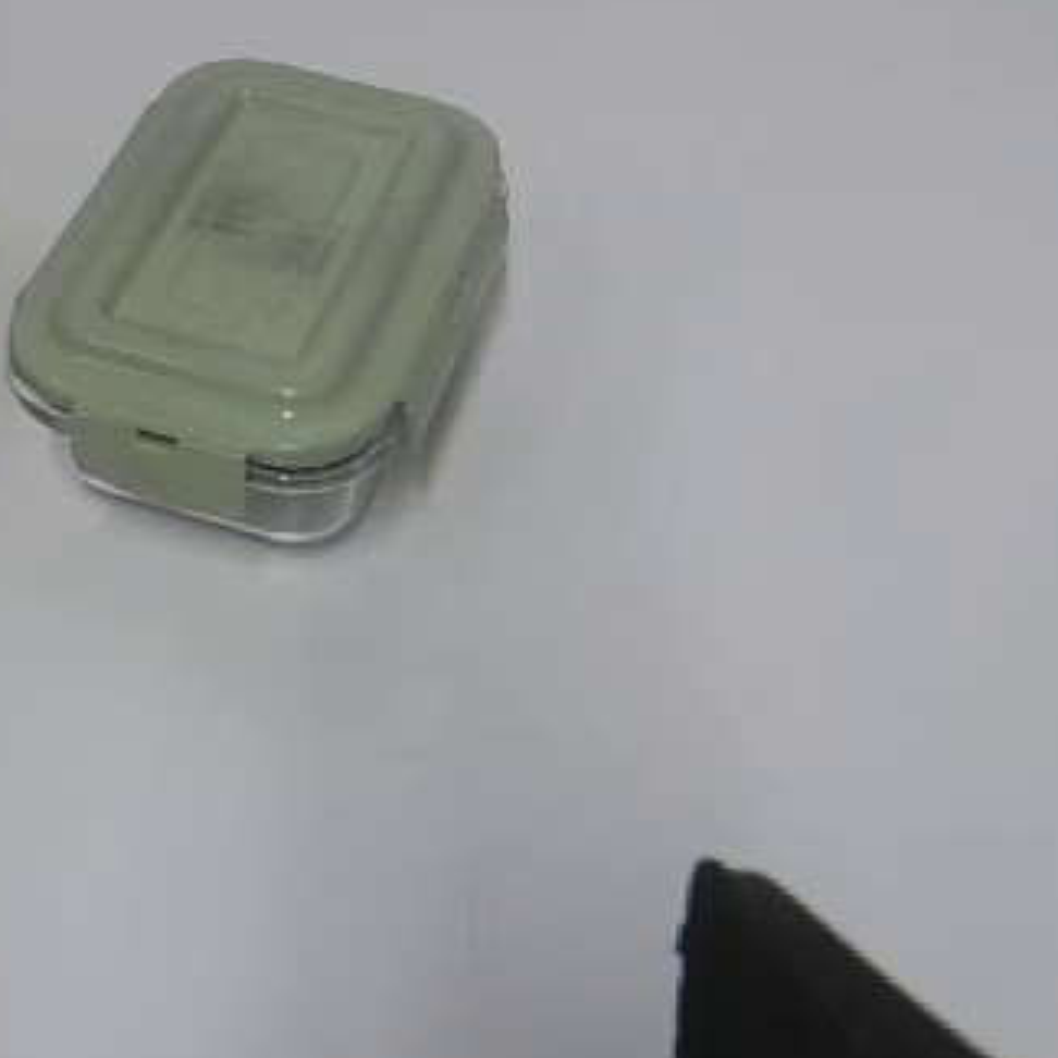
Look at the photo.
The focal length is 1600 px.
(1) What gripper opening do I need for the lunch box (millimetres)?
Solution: 111 mm.
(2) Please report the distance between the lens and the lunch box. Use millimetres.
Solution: 406 mm.
